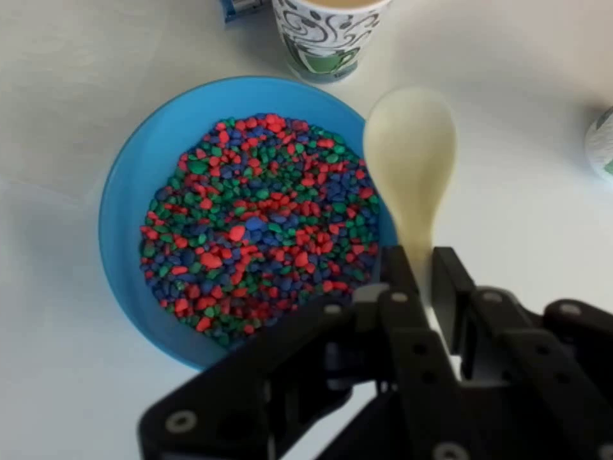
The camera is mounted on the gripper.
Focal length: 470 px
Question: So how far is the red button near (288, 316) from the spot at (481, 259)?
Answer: No red button in view, so I can't say.

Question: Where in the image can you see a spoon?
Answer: (410, 146)

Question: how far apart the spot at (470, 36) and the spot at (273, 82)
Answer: about 18.4 cm

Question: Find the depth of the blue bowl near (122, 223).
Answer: about 27.7 cm

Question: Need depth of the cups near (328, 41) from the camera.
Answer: about 27.8 cm

